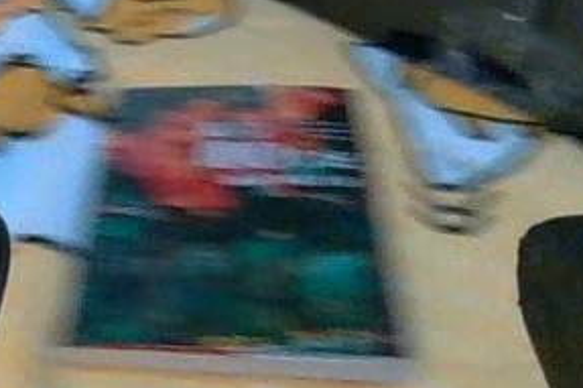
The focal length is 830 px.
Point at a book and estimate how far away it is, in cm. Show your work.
Position in the image: (238, 214)
Endpoints: (94, 214), (372, 224)
Apparent size = √((372 - 94)² + (224 - 214)²) = 278 px
True size ≈ 13.1 cm
Distance from the camera = focal length × true size / apparent size = 830 × 13.1 / 278 = 39.1 cm
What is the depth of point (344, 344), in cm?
33.0
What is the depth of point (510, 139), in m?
0.46
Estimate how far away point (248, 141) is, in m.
0.44
